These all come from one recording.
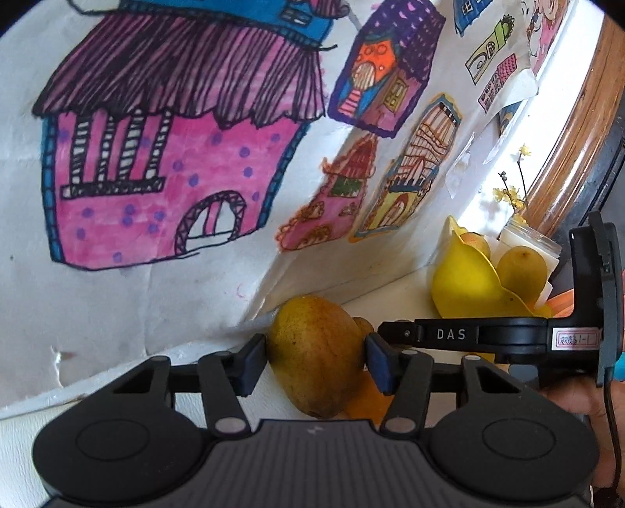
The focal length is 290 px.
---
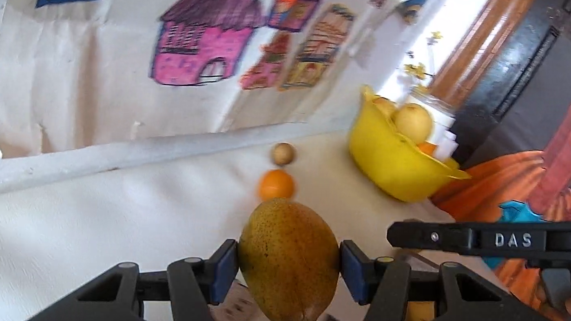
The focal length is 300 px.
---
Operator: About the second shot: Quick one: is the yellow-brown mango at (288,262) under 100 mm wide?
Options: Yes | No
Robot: Yes
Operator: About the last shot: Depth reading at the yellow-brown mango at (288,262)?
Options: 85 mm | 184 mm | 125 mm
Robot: 125 mm
